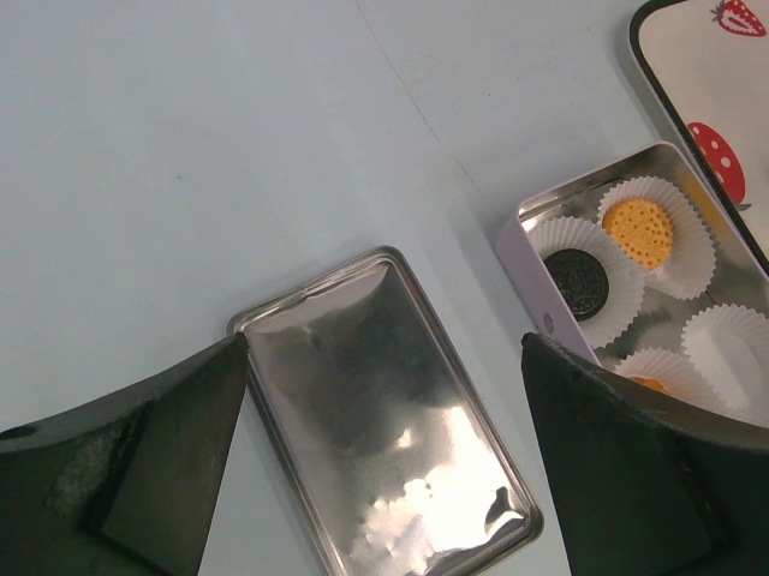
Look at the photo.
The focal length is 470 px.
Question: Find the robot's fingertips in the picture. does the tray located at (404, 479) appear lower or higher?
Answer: The tray located at (404, 479) is lower in the picture.

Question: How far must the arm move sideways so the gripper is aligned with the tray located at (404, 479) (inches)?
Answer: 0.4 inches right to line up with the tray located at (404, 479).

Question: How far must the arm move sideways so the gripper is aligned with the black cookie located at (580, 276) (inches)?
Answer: 4.9 inches right to line up with the black cookie located at (580, 276).

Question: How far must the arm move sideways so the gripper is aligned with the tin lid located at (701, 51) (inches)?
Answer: 9.6 inches right to line up with the tin lid located at (701, 51).

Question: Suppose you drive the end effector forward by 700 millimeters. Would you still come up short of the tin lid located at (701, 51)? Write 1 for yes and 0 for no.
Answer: 0

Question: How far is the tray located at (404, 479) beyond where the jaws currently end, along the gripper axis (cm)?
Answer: Around 0.8 centimeters to go.

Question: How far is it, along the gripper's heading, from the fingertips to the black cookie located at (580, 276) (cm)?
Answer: The black cookie located at (580, 276) is 11.4 centimeters ahead.

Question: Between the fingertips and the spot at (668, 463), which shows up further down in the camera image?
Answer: The spot at (668, 463) is further down in the camera image.

